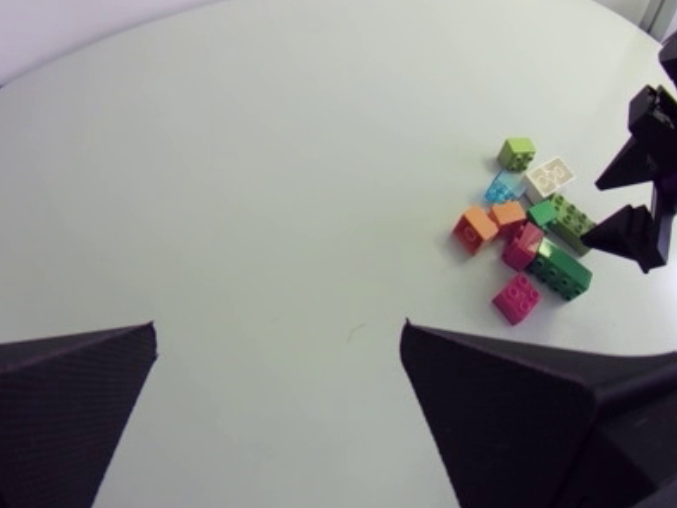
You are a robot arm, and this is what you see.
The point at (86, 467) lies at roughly 0.065 metres from the camera.
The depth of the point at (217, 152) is 0.383 metres.
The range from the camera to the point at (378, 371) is 0.299 metres.
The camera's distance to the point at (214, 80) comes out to 0.433 metres.
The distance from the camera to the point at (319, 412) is 0.283 metres.
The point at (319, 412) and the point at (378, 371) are 0.055 metres apart.
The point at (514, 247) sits 0.325 metres from the camera.
